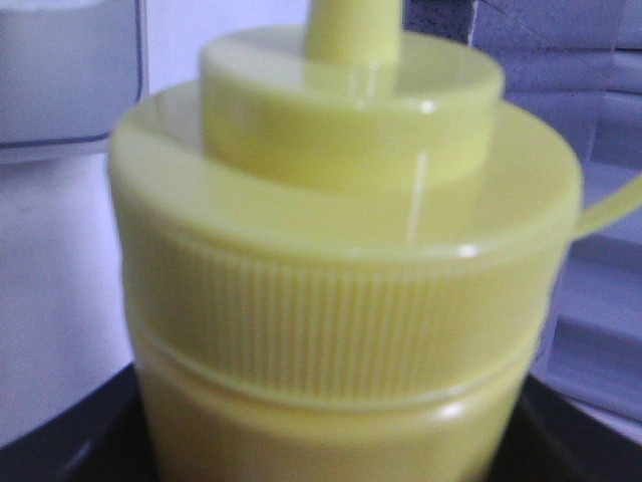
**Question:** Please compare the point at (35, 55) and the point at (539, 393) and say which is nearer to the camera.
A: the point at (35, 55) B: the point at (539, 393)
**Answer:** B

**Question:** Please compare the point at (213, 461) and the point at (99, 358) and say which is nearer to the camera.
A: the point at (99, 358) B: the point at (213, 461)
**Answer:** B

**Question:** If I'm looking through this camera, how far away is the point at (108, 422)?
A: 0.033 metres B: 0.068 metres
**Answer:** B

